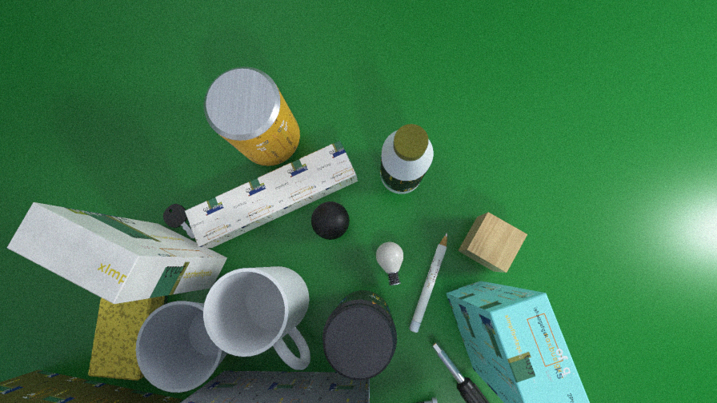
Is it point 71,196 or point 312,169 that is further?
point 71,196

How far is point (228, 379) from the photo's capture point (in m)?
0.413

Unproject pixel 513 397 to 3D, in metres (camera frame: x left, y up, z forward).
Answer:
(-0.114, -0.145, 0.294)

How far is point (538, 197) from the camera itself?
1.514ft

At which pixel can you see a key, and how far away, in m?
[177, 218], 0.471 m

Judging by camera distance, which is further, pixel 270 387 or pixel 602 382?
pixel 602 382

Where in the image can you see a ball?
(330,220)

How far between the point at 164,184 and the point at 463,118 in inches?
14.56

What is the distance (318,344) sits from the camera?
447mm

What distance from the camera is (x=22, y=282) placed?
1.543 feet

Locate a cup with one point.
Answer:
[177,348]

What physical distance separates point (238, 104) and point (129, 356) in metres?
0.286

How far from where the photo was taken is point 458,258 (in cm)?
45.5

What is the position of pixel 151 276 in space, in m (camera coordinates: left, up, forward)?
(0.166, -0.060, 0.320)

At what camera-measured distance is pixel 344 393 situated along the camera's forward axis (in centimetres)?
37.0

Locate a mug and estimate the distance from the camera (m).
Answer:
(258, 313), 0.451 m

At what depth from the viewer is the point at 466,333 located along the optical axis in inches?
15.96

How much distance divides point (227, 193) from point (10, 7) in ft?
1.346

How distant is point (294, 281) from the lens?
411mm

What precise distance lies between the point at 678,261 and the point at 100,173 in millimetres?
682

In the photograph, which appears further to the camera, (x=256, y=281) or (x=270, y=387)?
(x=256, y=281)
